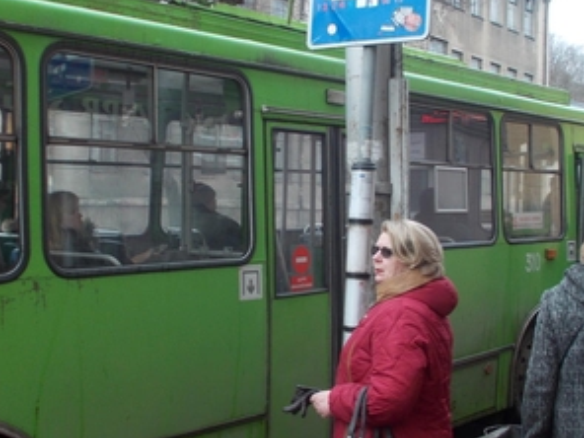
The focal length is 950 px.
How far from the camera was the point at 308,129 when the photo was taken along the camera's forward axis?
5514 millimetres

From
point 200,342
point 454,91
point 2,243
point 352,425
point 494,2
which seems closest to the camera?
point 352,425

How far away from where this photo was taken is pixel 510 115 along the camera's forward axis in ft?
25.1

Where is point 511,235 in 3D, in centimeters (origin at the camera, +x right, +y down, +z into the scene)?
(174, 13, 760)

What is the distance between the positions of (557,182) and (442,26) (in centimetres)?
3136

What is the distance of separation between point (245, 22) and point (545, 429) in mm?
3195

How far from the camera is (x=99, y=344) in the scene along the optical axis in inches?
166

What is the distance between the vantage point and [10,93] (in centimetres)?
396

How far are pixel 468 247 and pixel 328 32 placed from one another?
330 cm

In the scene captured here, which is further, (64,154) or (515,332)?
(515,332)

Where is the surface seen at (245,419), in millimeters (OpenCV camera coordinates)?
(-245, 1052, 5000)

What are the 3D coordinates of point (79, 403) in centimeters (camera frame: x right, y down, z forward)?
(-93, 81, 413)

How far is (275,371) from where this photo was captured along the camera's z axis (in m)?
5.18

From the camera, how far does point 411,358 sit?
9.91 ft

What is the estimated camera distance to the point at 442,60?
8279mm

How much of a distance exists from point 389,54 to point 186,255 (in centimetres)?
143

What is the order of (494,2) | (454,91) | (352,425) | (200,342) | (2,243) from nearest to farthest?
(352,425) < (2,243) < (200,342) < (454,91) < (494,2)

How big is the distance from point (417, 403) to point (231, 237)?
206 cm

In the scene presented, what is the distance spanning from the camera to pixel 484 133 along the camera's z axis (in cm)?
726

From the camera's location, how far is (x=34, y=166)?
4019 mm

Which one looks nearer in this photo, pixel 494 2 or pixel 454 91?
pixel 454 91

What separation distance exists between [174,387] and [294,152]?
1.58 meters
